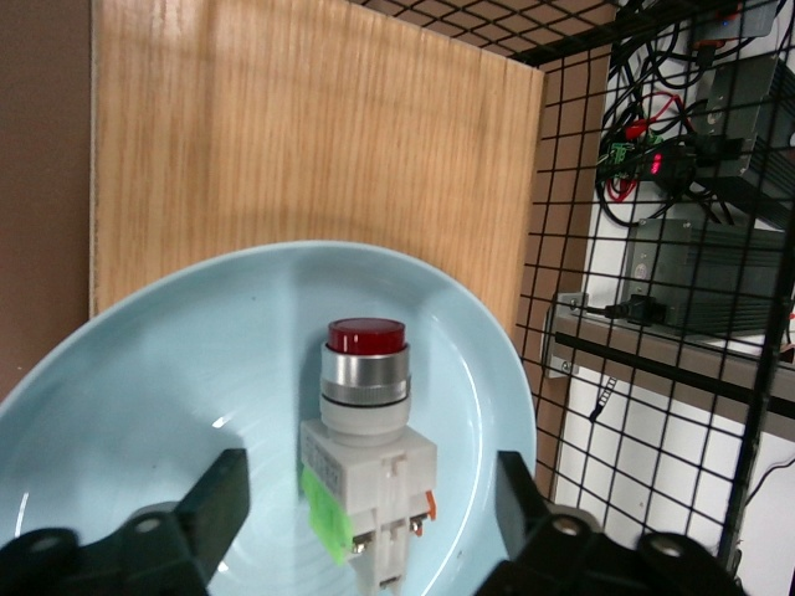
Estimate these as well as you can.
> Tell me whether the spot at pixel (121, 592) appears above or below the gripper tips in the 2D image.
below
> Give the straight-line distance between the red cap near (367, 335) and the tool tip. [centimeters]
5.9
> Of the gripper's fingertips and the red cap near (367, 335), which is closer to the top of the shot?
the red cap near (367, 335)
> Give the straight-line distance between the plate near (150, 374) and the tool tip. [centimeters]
8.0
